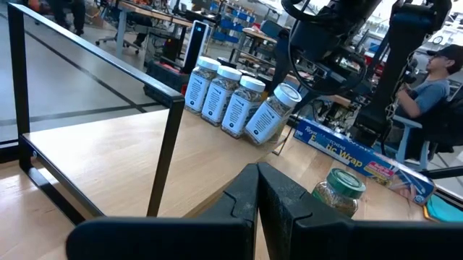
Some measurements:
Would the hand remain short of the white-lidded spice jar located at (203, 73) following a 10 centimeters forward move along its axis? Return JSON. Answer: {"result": true}
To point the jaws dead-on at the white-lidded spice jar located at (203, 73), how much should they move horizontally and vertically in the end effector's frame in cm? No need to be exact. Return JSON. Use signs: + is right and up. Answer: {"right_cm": -7, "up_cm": 1}
